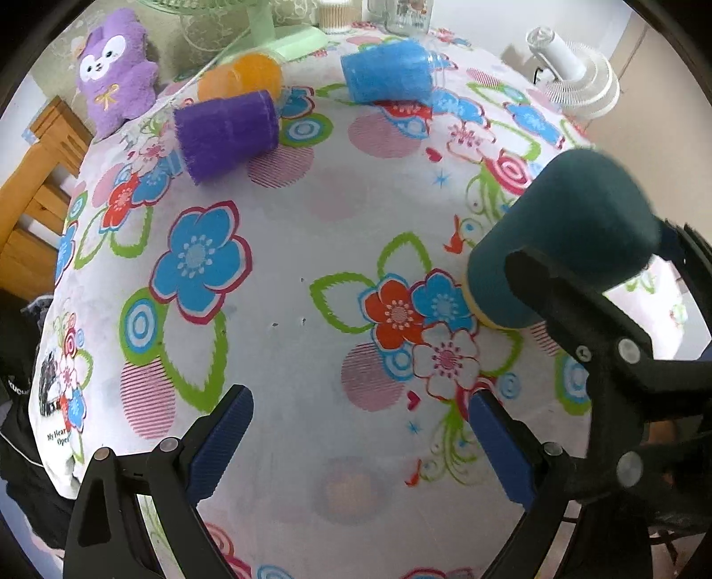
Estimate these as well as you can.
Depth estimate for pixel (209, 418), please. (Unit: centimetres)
about 8.3 cm
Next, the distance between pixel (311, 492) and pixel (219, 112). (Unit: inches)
about 9.8 in
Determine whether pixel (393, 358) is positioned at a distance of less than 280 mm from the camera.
yes
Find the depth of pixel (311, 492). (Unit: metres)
about 0.132 m
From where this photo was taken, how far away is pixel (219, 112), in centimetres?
about 13.2 cm
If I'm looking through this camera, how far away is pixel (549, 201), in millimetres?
about 74 mm
